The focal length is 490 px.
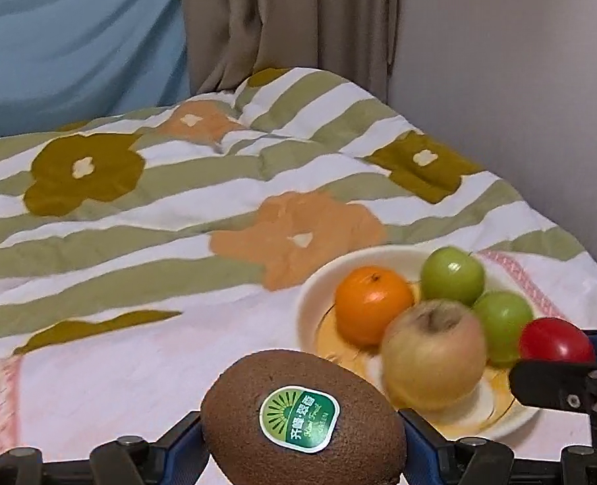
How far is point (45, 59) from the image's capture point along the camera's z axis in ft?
4.082

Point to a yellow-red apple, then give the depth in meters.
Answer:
(433,356), 0.283 meters

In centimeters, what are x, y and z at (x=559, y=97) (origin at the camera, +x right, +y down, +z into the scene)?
(57.1, -34.0, 95.0)

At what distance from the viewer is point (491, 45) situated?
1.095 metres

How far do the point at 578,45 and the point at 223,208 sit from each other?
803 millimetres

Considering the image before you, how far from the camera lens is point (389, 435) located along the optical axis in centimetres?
12.0

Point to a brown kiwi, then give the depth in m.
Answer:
[305, 439], 0.116 m

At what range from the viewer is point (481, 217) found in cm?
80.7

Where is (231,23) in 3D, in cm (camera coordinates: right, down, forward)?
(-16.8, -56.4, 116.3)

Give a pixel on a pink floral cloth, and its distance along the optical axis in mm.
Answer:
[114, 379], 337 mm

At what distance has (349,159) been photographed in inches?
36.93

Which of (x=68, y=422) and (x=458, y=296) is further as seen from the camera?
(x=458, y=296)

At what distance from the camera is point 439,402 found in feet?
0.950

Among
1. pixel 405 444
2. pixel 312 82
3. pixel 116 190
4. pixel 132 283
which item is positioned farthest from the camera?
pixel 312 82

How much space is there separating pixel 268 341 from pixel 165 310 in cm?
32.2

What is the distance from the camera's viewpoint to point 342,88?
1.158 metres

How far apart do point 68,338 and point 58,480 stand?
59.5 centimetres

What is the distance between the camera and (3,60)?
118.3 centimetres

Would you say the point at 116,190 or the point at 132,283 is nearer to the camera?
the point at 132,283

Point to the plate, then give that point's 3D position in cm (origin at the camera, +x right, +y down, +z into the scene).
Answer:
[312,306], at (1.0, 4.9, 37.3)

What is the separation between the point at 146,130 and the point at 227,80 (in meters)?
0.387
